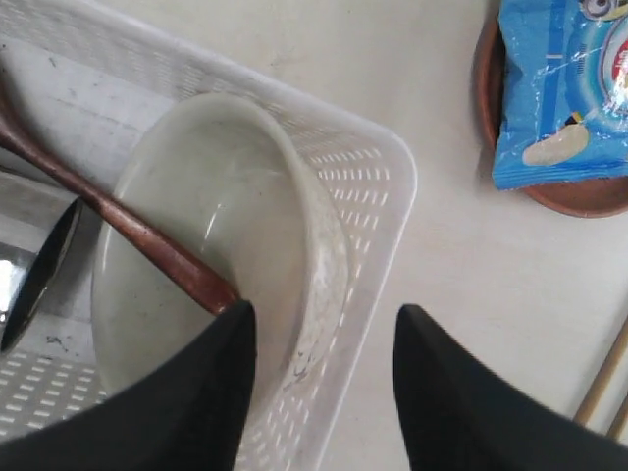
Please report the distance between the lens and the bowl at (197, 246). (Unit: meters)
0.216 m
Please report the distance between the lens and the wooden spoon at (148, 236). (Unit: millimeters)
202 mm
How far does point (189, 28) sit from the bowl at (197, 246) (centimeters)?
10.2 cm
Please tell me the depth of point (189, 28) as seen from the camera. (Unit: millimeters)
227 mm
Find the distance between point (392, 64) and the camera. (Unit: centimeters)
25.5 cm
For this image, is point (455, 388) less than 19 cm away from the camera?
yes
